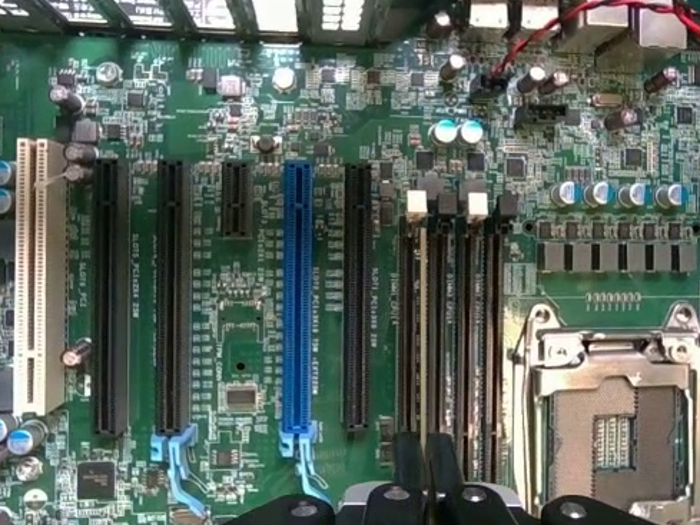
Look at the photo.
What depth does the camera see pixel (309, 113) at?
Approx. 0.196 m.
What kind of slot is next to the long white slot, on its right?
A long black slot is next to the white slot, on its right.
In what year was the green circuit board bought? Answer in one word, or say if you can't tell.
Unknown
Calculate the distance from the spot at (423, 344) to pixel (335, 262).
Approx. 0.041 m.
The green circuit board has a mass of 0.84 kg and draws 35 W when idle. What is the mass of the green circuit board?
0.84 kg
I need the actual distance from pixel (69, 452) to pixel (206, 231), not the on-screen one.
Approx. 0.087 m.
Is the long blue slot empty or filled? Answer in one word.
Empty
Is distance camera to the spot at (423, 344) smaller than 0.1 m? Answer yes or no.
No.
